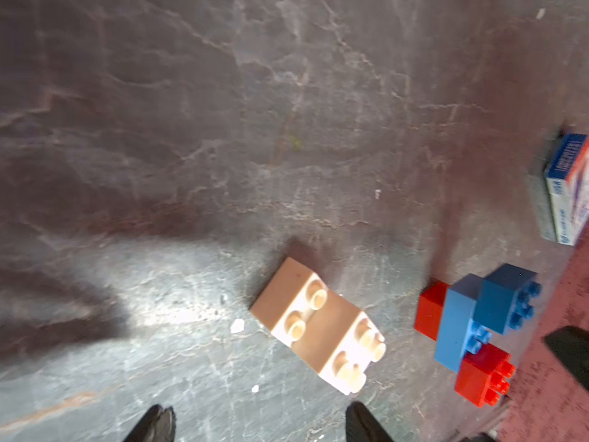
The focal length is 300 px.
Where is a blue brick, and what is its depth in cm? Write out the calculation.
Position in the image: (462, 337)
Endpoints: (456, 372), (476, 275)
Span in the image = √((476 - 456)² + (372 - 275)²) = 99 px
Physical span ≈ 7.0 cm
Distance = focal length · physical span / span in the image = 300 · 7.0 / 99 = 21.2 cm
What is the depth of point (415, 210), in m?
0.200
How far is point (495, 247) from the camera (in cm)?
30.2
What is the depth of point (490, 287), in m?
0.196
